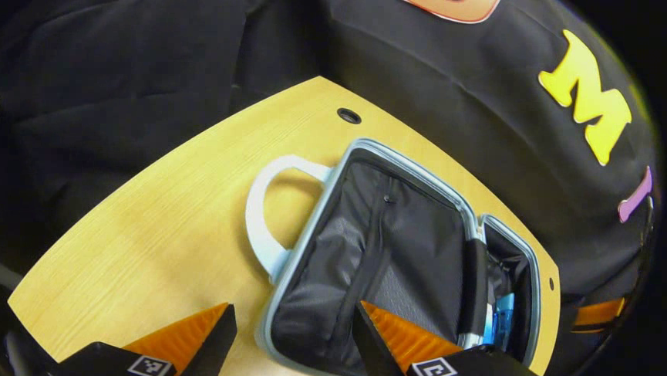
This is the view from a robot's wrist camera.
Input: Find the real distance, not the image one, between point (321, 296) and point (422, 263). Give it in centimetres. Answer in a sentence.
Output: The direct distance between point (321, 296) and point (422, 263) works out to 12.7 centimeters.
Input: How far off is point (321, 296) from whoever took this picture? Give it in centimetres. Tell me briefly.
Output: The camera sees point (321, 296) at a depth of 18.8 centimeters.
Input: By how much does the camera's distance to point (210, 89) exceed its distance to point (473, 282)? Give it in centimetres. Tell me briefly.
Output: Relative to point (473, 282), point (210, 89) is further back by 34.9 centimeters.
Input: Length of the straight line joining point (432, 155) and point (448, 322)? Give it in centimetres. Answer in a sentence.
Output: A straight line from point (432, 155) to point (448, 322) would be 45.1 centimeters long.
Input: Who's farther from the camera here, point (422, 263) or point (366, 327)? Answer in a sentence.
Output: Seen from the camera, of point (422, 263) and point (366, 327) the further one is point (422, 263).
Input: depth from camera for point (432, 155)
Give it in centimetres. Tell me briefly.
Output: Along the camera's viewing axis, point (432, 155) is 56.3 centimeters out.
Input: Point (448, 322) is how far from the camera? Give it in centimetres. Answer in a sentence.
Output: As far as I can tell, point (448, 322) is 20.3 centimeters from the camera.
